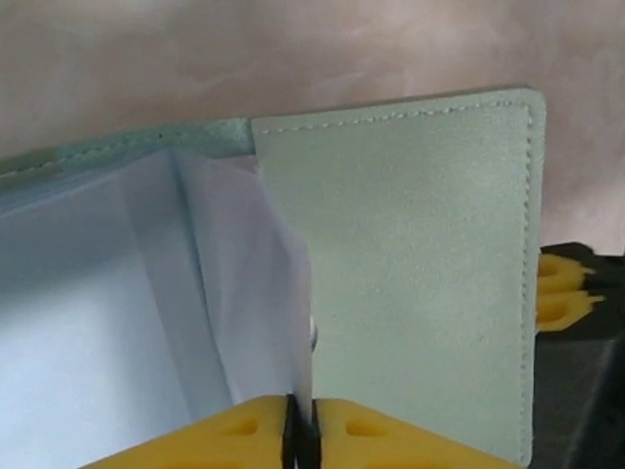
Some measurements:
Is point <408, 9> in front of point <619, 129>, as seen from the camera?
yes
